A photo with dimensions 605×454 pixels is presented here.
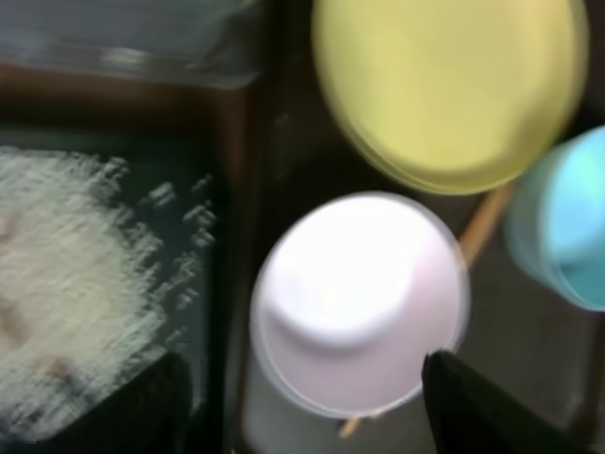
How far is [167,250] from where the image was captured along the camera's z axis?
0.755 ft

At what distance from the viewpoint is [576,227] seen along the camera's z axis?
30.5 cm

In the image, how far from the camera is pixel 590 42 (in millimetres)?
300

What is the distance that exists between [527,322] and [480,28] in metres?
0.213

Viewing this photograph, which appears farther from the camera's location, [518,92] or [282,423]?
[518,92]

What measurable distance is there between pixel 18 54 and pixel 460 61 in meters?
0.256

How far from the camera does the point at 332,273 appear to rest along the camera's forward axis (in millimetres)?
255

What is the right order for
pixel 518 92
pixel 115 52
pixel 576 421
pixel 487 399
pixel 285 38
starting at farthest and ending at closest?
pixel 576 421, pixel 518 92, pixel 285 38, pixel 115 52, pixel 487 399

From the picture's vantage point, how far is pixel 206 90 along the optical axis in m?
0.230

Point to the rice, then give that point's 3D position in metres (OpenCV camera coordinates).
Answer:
(13,290), at (-0.148, 0.033, 0.208)

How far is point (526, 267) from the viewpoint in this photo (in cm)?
28.2

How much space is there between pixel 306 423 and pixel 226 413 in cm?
5.4

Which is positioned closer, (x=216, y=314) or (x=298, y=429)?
(x=216, y=314)

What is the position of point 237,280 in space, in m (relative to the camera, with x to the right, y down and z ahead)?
(-0.038, 0.032, 0.242)

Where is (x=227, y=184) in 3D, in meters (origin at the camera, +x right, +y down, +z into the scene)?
(-0.043, -0.024, 0.236)

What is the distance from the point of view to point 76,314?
0.218 m

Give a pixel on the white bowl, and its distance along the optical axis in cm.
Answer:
(358, 303), 26.2 cm

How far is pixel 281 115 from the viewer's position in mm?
242

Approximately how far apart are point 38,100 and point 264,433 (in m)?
0.228

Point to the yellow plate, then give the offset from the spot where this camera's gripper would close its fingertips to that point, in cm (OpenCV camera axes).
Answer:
[446,81], offset (9.5, -12.9, 17.2)

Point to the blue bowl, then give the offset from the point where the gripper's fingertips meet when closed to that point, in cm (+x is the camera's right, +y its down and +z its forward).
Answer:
[604,215], offset (22.7, -4.3, 20.8)
